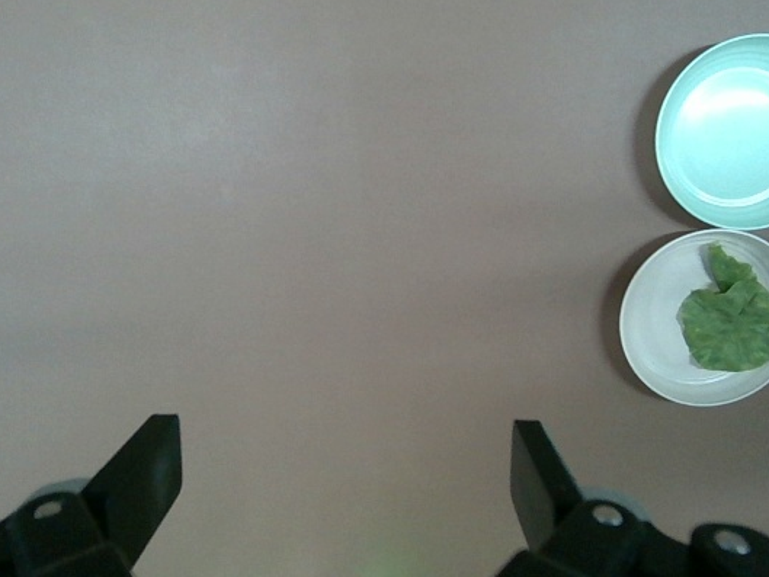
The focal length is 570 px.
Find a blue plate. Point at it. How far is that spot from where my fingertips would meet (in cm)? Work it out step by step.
Where the fingertips would meet: pixel (347, 447), depth ~ 16.4 cm
Blue plate: pixel (750, 118), depth ~ 58.5 cm
Ahead = object depth - fingertip depth = 58.5 - 16.4 = 42.1 cm
Right of the fingertips ~ 39.6 cm
Down from the fingertips ~ -18.4 cm
Straight-line distance = sqrt(ahead**2 + right**2 + down**2) = sqrt(42.1**2 + 39.6**2 + (-18.4)**2) = 60.7 cm
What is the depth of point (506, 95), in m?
0.591
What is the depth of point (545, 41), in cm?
58.3
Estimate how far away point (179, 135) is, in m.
0.602
